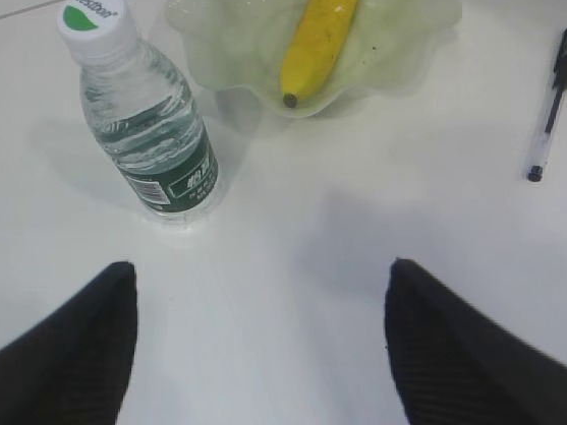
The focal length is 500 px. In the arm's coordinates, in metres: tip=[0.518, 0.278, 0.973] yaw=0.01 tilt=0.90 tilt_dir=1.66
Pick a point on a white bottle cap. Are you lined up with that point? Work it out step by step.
White bottle cap: at (98, 27)
Spot straight below the gripper: (288, 391)
Offset right in the picture ≈ -0.070 m
Offset up in the picture ≈ 0.121 m
Picture right, in the arm's axes = (cos(yaw), sin(yaw)) = (cos(0.01), sin(0.01)) = (1.000, 0.010)
Picture up, in the arm's axes = (-sin(yaw), cos(yaw)) = (-0.010, 1.000)
Move = offset right × picture right + offset up × picture up = -0.070 × (1.000, 0.010) + 0.121 × (-0.010, 1.000) = (-0.071, 0.120) m
Goal = tip + move = (0.518, 0.278) + (-0.071, 0.120) = (0.447, 0.398) m
Distance to move = √((-0.071)² + 0.120²) = 0.139 m
Lined up (within 0.02 m)? 0.139 ≥ 0.02, so no
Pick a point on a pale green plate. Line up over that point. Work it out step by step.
Pale green plate: at (235, 5)
Spot straight below the gripper: (288, 391)
Offset right in the picture ≈ -0.036 m
Offset up in the picture ≈ 0.305 m
Picture right, in the arm's axes = (cos(yaw), sin(yaw)) = (cos(0.01), sin(0.01)) = (1.000, 0.010)
Picture up, in the arm's axes = (-sin(yaw), cos(yaw)) = (-0.010, 1.000)
Move = offset right × picture right + offset up × picture up = -0.036 × (1.000, 0.010) + 0.305 × (-0.010, 1.000) = (-0.039, 0.305) m
Goal = tip + move = (0.518, 0.278) + (-0.039, 0.305) = (0.479, 0.583) m
Distance to move = √((-0.039)² + 0.305²) = 0.307 m
Lined up already (within 0.02 m)? 0.307 ≥ 0.02, so no
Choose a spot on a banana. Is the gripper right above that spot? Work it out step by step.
Banana: at (322, 33)
Spot straight below the gripper: (288, 391)
Offset right in the picture ≈ 0.034 m
Offset up in the picture ≈ 0.245 m
Picture right, in the arm's axes = (cos(yaw), sin(yaw)) = (cos(0.01), sin(0.01)) = (1.000, 0.010)
Picture up, in the arm's axes = (-sin(yaw), cos(yaw)) = (-0.010, 1.000)
Move = offset right × picture right + offset up × picture up = 0.034 × (1.000, 0.010) + 0.245 × (-0.010, 1.000) = (0.032, 0.245) m
Goal = tip + move = (0.518, 0.278) + (0.032, 0.245) = (0.550, 0.523) m
Distance to move = √(0.032² + 0.245²) = 0.247 m
Lined up (within 0.02 m)? 0.247 ≥ 0.02, so no
